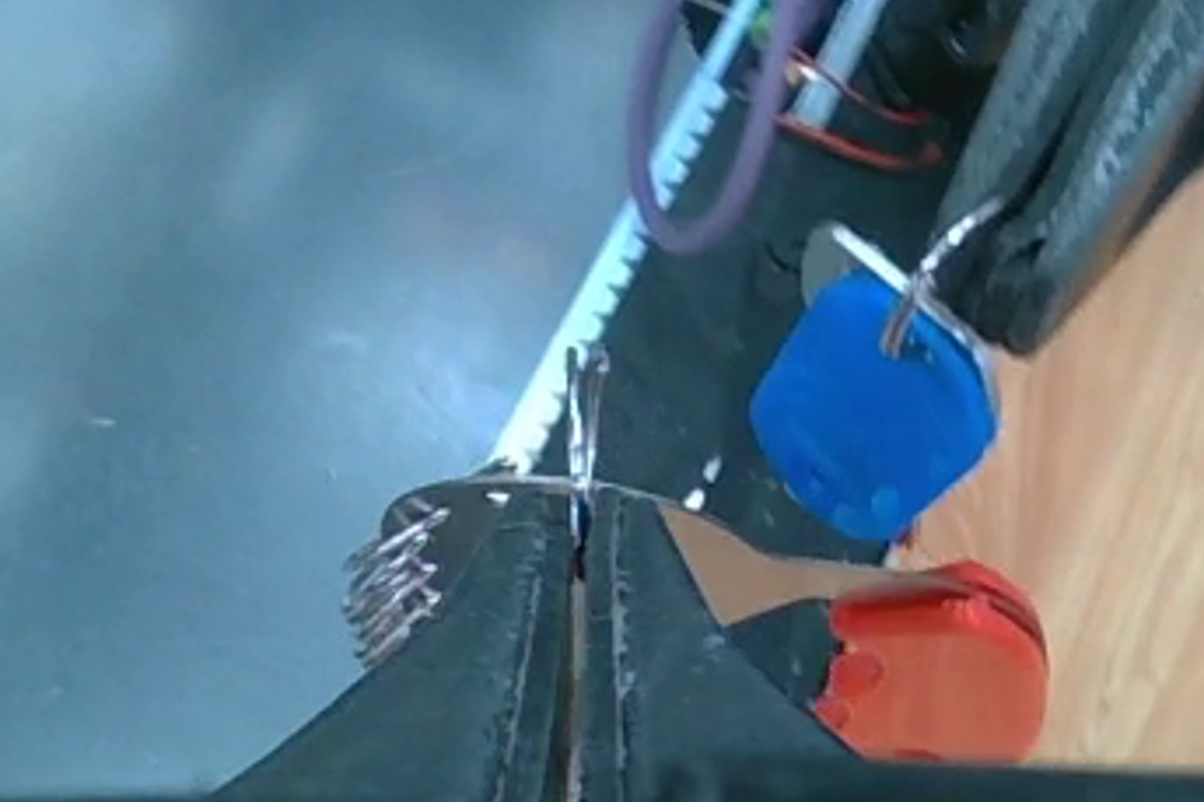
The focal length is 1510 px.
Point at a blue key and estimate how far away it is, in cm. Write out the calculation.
Position in the image: (873, 422)
Endpoints: (786, 347), (959, 477)
Apparent span = √((959 - 786)² + (477 - 347)²) = 216 px
Physical span ≈ 2.0 cm
Distance from the camera = focal length · physical span / apparent span = 1510 · 2.0 / 216 = 14.0 cm
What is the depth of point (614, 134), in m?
0.54
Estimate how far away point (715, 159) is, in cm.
53.7
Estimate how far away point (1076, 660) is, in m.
0.48
